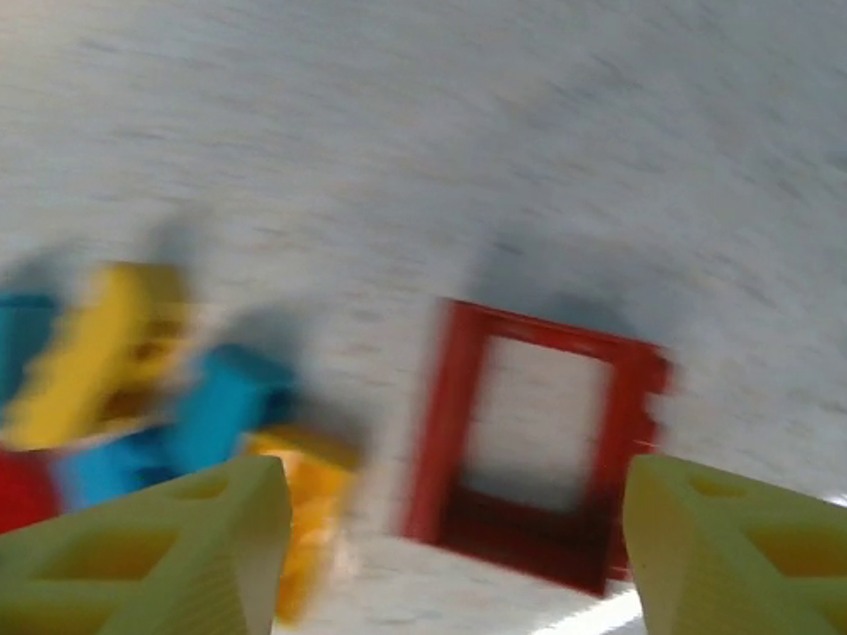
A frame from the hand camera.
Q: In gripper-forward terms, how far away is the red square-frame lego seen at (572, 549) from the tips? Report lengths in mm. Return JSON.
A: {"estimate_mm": 60}
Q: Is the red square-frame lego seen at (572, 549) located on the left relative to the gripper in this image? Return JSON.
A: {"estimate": false}
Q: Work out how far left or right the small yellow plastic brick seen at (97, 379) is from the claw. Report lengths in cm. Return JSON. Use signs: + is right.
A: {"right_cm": -10.5}
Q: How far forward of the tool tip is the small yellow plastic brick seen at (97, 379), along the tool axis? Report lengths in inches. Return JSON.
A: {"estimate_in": 3.5}
